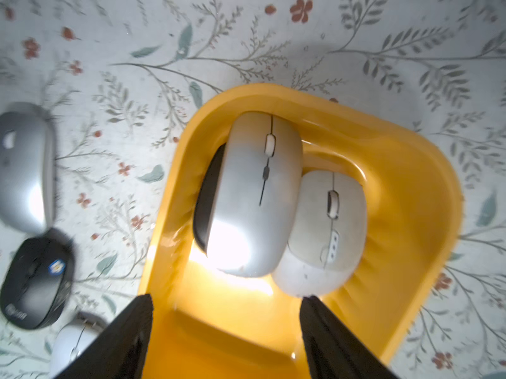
(1) Check whether the end effector's approach axis comes within 0.44 in of the silver oval mouse near [252, 196]. True or false?
Solution: False.
(2) Would the silver oval mouse near [252, 196] remain out ahead of the end effector after it moves 3.8 in forward? True or false?
Solution: False.
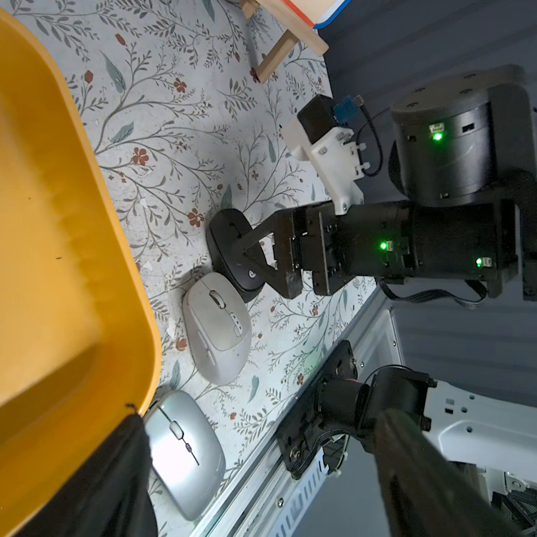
(3) Would the black mouse near [228, 247] remain out ahead of the end effector after it moves 20 in forward? True or false?
Solution: False.
